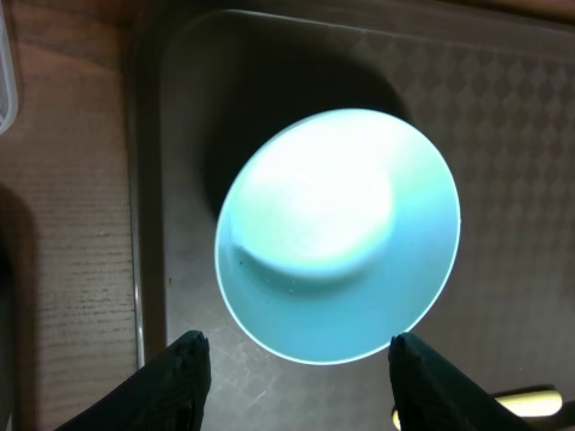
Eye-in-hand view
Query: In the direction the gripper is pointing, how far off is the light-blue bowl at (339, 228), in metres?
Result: About 0.13m.
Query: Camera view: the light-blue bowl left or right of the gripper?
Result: Right.
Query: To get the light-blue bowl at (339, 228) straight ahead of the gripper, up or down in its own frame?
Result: Down.
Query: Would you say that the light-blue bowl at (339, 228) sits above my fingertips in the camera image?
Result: Yes.
